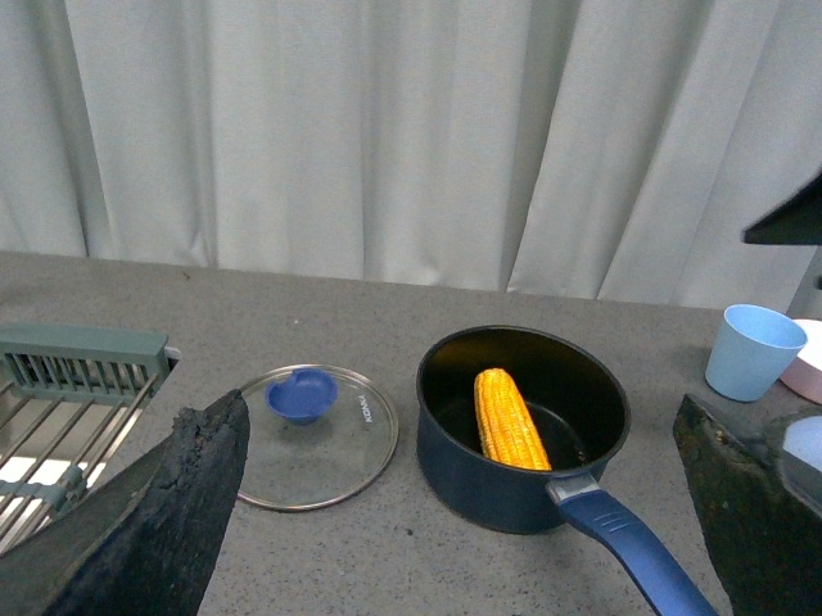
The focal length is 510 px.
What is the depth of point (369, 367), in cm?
56.5
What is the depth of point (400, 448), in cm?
47.0
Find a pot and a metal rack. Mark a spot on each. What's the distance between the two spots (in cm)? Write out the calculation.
Pot: at (488, 480), depth ≈ 36.7 cm
Metal rack: at (66, 385), depth ≈ 60.6 cm
Offset across the image ≈ 46.8 cm
Depth offset = 60.6 - 36.7 = 23.9 cm
Distance = √(offset across the image² + depth offset²) = √(46.8² + 23.9²) = 52.5 cm
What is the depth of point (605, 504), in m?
0.320
